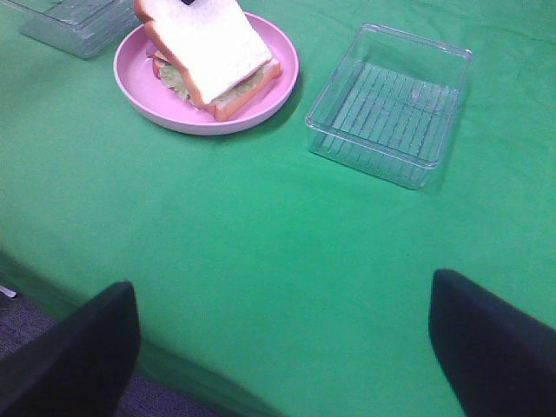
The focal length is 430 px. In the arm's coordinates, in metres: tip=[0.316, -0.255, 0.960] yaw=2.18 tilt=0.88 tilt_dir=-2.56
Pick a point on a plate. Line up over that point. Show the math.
Plate: at (148, 95)
Where the gripper would land: (260, 391)
Error right in the image ≈ -0.128 m
Error up in the image ≈ 0.304 m
Image right, in the arm's axes = (cos(yaw), sin(yaw)) = (cos(2.18), sin(2.18)) = (-0.572, 0.820)
Image up, in the arm's axes = (-sin(yaw), cos(yaw)) = (-0.820, -0.572)
Move = error right × image right + error up × image up = -0.128 × (-0.572, 0.820) + 0.304 × (-0.820, -0.572) = (-0.176, -0.279) m
Goal = tip + move = (0.316, -0.255) + (-0.176, -0.279) = (0.140, -0.534) m
Length of the move = √((-0.176)² + (-0.279)²) = 0.330 m
Already lined up (within 0.02 m)? 0.330 ≥ 0.02, so no
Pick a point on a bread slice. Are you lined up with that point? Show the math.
Bread slice: at (207, 39)
Where the gripper would land: (260, 391)
Error right in the image ≈ -0.061 m
Error up in the image ≈ 0.341 m
Image right, in the arm's axes = (cos(yaw), sin(yaw)) = (cos(2.18), sin(2.18)) = (-0.572, 0.820)
Image up, in the arm's axes = (-sin(yaw), cos(yaw)) = (-0.820, -0.572)
Move = error right × image right + error up × image up = -0.061 × (-0.572, 0.820) + 0.341 × (-0.820, -0.572) = (-0.245, -0.245) m
Goal = tip + move = (0.316, -0.255) + (-0.245, -0.245) = (0.071, -0.500) m
Length of the move = √((-0.245)² + (-0.245)²) = 0.346 m
Lined up (within 0.02 m)? 0.346 ≥ 0.02, so no
